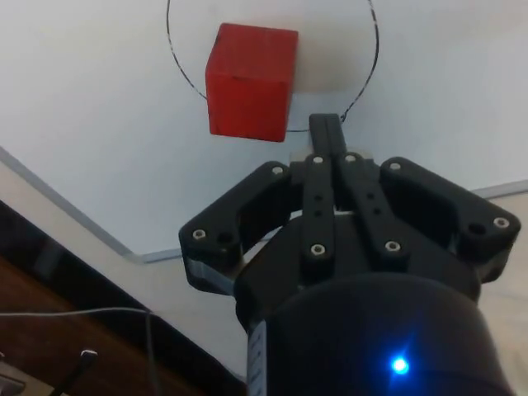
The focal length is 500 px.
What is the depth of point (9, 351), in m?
1.045
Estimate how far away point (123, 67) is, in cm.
35.5
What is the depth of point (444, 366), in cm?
10.0
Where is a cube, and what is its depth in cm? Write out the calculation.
Location: (249, 79)
Endpoints: (241, 137), (255, 26)
Apparent span = sqrt((255 - 241)**2 + (137 - 26)**2) = 112 px
Real span ~ 6.7 cm
Distance = focal length * real span / apparent span = 500 * 6.7 / 112 = 29.9 cm
